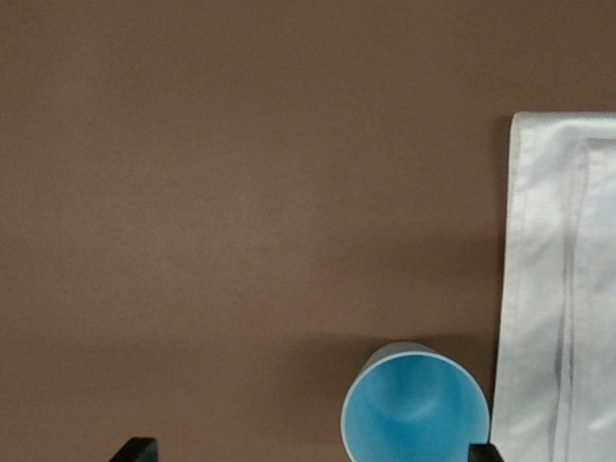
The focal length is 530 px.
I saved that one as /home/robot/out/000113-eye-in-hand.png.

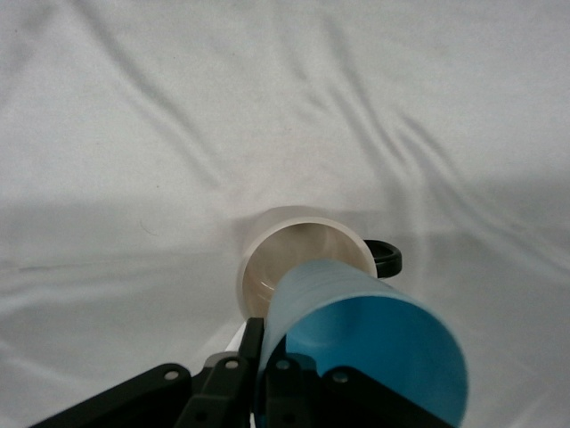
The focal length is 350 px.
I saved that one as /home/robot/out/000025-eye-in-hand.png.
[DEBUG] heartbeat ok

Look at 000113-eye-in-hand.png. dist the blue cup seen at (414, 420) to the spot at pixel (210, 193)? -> I get 20.4 centimeters.
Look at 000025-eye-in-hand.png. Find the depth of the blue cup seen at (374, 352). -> The camera is 19.1 centimeters from the blue cup seen at (374, 352).
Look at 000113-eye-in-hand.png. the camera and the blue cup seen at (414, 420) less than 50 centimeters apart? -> yes
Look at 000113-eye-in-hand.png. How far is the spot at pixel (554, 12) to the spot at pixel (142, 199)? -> My estimate is 29.9 centimeters.
